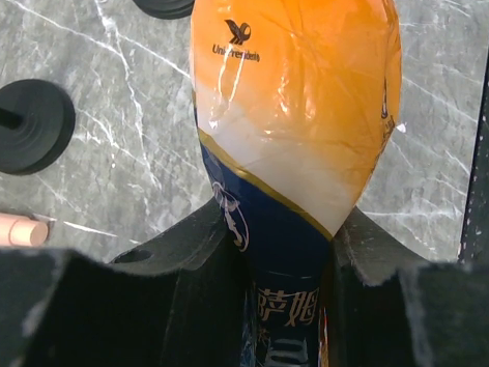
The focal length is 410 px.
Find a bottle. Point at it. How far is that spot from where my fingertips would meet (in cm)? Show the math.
Where the fingertips would meet: at (290, 184), depth ~ 14.9 cm
Bottle: at (294, 30), depth ~ 7.6 cm
Ahead = object depth - fingertip depth = 7.6 - 14.9 = -7.3 cm
Right of the fingertips ~ 0.4 cm
Down from the fingertips ~ -3.8 cm
Total distance = sqrt(ahead**2 + right**2 + down**2) = sqrt((-7.3)**2 + 0.4**2 + (-3.8)**2) = 8.2 cm
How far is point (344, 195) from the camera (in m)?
0.084
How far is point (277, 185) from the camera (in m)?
0.081
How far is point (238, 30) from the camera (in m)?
0.079
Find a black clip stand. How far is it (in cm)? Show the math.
Pixel: (25, 123)
Edge pixels: (25, 80), (25, 174)
Size in the image = 174 - 80 = 94 px
Actual size ~ 10.8 cm
Depth = focal length * actual size / size in the image = 410 * 10.8 / 94 = 47.1 cm
